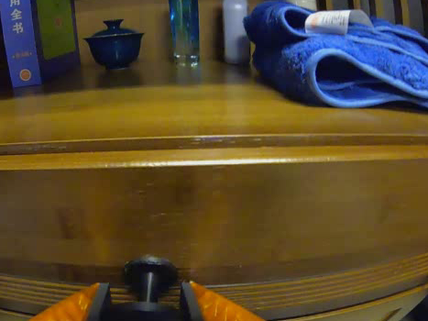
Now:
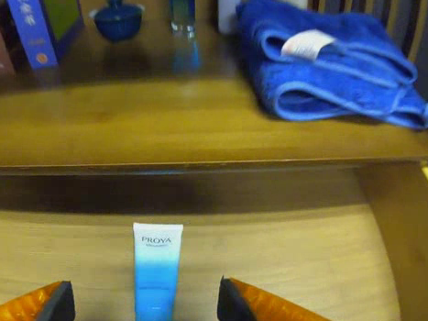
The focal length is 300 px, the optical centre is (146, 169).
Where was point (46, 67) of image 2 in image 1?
[29, 85]
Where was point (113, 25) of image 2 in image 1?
[109, 44]
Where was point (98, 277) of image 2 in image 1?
out of view
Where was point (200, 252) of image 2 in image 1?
out of view
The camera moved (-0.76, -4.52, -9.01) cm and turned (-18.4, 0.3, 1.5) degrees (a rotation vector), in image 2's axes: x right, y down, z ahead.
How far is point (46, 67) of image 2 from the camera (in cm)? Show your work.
Match in image 1: (29, 85)
Lens distortion: too large to triangulate
Depth by eye ~ 33.4 cm
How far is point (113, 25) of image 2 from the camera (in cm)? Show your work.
Match in image 1: (109, 44)
Lens distortion: too large to triangulate
Depth by eye ~ 36.3 cm
